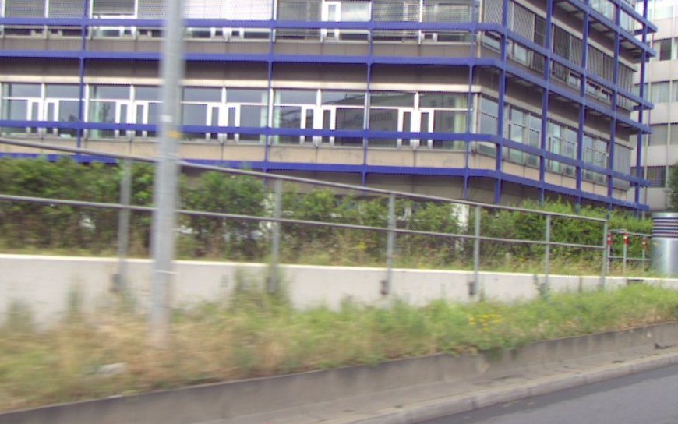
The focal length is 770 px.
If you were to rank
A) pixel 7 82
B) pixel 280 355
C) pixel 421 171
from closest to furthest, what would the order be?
pixel 280 355
pixel 421 171
pixel 7 82

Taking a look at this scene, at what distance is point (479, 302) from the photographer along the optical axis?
1055 centimetres

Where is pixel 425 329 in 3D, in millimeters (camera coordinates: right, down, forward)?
(921, 1218, 8421)

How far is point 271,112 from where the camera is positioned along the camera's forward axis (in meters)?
28.9

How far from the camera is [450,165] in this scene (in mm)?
27900

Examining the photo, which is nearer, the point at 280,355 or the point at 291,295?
the point at 280,355

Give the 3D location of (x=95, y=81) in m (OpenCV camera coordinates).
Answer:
(-9.37, -4.84, 29.15)

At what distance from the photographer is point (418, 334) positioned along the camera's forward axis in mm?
8174

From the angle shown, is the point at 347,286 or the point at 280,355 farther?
the point at 347,286

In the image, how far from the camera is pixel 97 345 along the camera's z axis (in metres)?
6.00

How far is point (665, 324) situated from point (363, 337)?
6294 millimetres

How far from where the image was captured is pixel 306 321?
762cm

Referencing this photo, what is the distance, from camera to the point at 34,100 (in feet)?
96.1

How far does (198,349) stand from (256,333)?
0.90 metres

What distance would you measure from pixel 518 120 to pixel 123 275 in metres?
25.6

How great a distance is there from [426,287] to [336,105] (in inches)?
733

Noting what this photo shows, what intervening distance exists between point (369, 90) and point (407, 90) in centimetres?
149

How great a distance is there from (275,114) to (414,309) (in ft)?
70.0

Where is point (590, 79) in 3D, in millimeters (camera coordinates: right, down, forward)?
(11148, -5688, 36236)

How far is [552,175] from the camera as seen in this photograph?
33.6 metres

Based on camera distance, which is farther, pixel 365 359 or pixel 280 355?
pixel 365 359

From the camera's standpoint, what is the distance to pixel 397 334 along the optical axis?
25.5ft

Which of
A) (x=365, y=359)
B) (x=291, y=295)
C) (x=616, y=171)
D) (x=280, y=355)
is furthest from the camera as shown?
(x=616, y=171)
